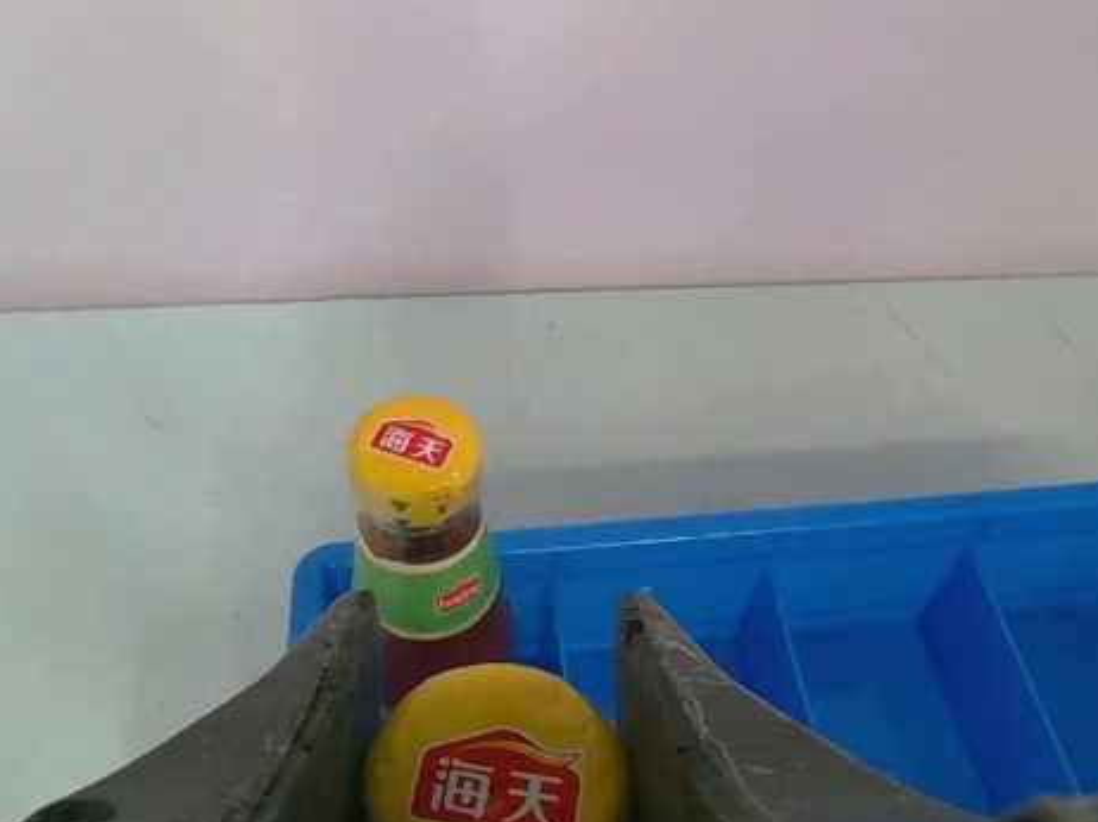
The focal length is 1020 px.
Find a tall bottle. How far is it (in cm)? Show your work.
Position in the image: (426, 564)
Edges: (355, 559), (491, 536)
Apparent size = √((491 − 355)² + (559 − 536)²) = 138 px
True size ≈ 3.6 cm
Distance = focal length × true size ÷ apparent size = 1020 × 3.6 ÷ 138 = 26.6 cm
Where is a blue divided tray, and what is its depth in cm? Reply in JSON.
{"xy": [944, 640], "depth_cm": 41.6}
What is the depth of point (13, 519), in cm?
46.0
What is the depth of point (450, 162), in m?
0.496
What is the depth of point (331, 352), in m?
0.525
